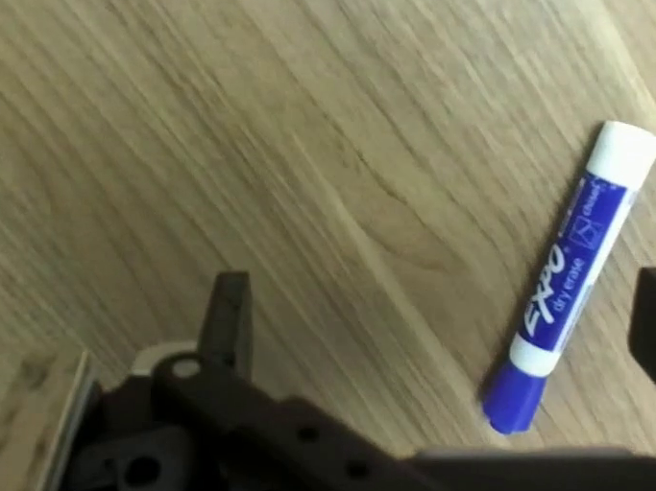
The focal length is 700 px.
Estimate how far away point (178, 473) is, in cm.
11.6
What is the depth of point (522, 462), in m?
0.10
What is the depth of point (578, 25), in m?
0.23
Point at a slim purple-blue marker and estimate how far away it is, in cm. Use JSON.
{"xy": [565, 259], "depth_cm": 24.5}
